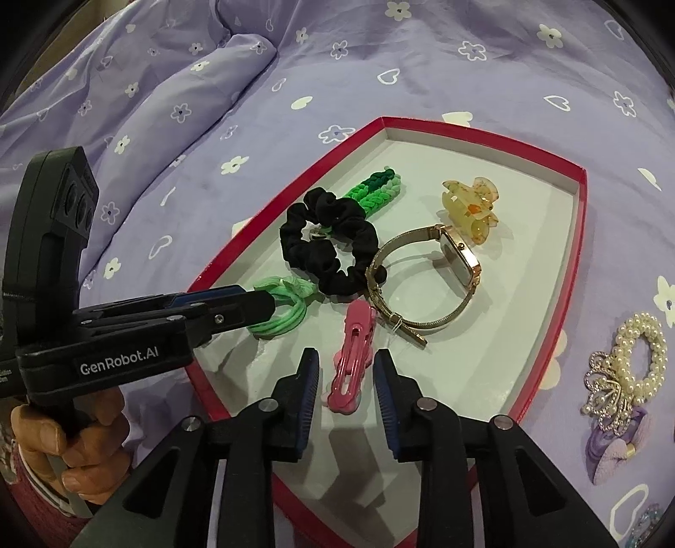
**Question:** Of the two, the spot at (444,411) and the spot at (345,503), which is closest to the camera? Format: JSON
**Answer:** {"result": "spot at (444,411)"}

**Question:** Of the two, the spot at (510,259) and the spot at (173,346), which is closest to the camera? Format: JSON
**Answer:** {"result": "spot at (173,346)"}

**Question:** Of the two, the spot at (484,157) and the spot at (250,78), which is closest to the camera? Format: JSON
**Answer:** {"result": "spot at (484,157)"}

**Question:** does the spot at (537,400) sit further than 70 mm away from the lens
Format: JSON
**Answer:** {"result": true}

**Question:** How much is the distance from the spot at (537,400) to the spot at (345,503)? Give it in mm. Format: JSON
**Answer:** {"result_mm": 108}

